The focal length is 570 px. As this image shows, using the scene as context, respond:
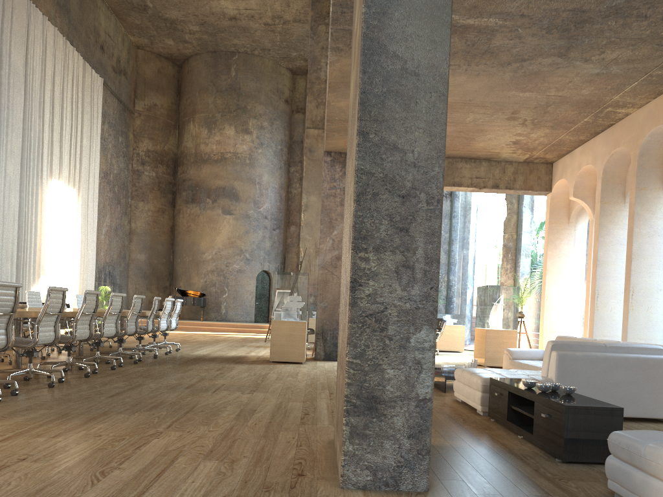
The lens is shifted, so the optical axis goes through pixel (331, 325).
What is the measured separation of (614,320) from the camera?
8.76 meters

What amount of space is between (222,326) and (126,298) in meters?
5.04

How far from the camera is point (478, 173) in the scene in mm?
10530

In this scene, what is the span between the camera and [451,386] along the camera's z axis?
746 cm

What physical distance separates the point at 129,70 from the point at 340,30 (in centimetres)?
2013

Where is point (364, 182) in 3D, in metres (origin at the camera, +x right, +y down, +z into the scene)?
(0.16, -0.71, 2.82)

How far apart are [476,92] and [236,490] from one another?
6.49 metres

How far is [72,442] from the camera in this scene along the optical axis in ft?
11.6

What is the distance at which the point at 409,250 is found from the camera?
2832 mm

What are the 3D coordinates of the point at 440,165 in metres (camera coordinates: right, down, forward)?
(0.54, -0.79, 2.83)

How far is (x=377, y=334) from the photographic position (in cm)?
284

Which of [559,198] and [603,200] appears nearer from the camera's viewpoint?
[603,200]

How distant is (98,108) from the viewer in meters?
19.6

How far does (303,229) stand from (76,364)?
37.5 ft

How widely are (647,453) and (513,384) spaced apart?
6.66 feet

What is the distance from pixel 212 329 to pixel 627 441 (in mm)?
19519

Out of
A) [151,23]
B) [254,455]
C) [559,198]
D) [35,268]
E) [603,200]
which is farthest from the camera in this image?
[151,23]

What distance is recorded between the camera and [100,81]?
64.4 feet

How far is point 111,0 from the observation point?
20.1 metres

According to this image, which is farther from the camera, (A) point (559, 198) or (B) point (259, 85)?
(B) point (259, 85)

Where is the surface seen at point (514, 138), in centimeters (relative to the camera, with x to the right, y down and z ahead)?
(296, -303, 921)

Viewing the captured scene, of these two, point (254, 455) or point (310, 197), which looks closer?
point (254, 455)

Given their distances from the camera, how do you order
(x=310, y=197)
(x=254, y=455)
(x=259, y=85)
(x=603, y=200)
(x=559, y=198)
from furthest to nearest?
(x=259, y=85), (x=310, y=197), (x=559, y=198), (x=603, y=200), (x=254, y=455)
